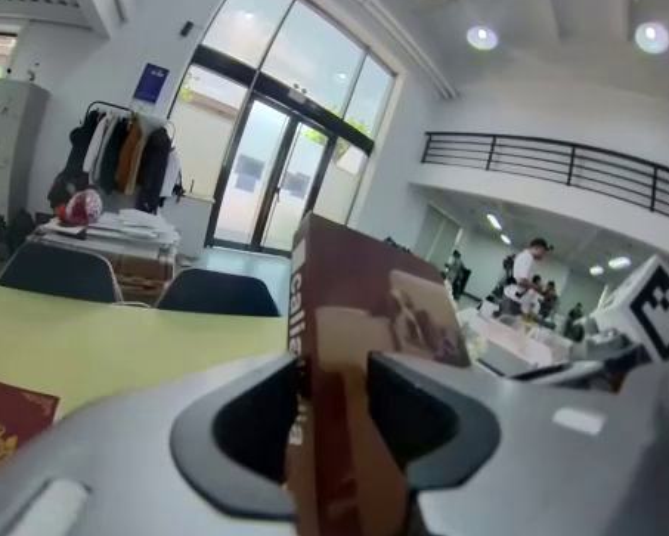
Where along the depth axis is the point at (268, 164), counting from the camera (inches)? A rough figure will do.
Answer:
125 inches
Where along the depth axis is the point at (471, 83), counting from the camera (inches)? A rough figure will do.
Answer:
142 inches
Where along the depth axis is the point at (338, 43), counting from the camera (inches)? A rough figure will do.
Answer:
110 inches
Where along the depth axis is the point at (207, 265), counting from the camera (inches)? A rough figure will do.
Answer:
101 inches
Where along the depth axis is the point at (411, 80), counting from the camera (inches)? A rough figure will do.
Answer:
144 inches
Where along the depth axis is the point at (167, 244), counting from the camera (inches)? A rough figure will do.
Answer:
67 inches
